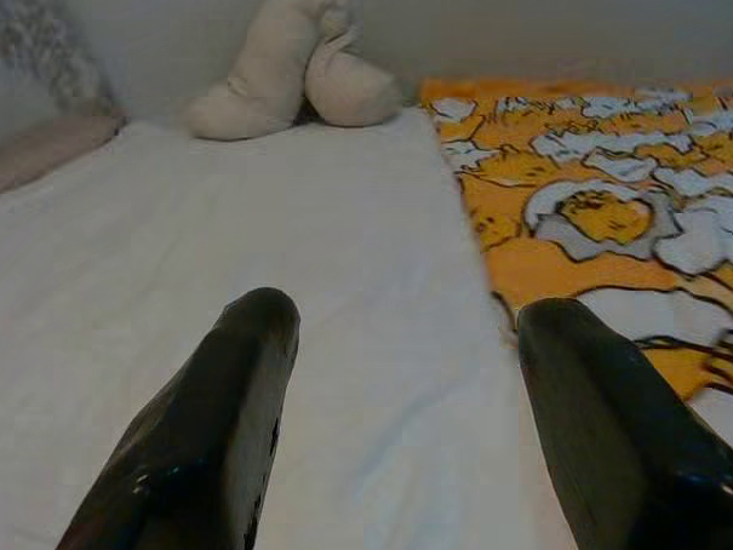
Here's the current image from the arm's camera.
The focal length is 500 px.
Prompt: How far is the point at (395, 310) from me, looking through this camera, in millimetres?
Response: around 467 mm

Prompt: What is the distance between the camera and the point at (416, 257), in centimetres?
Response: around 55.1 cm

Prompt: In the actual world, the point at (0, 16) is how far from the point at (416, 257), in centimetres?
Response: around 98.9 cm

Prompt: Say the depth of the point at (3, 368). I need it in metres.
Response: around 0.428 m

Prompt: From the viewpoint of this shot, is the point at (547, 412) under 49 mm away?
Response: no

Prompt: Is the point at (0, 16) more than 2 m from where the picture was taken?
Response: no

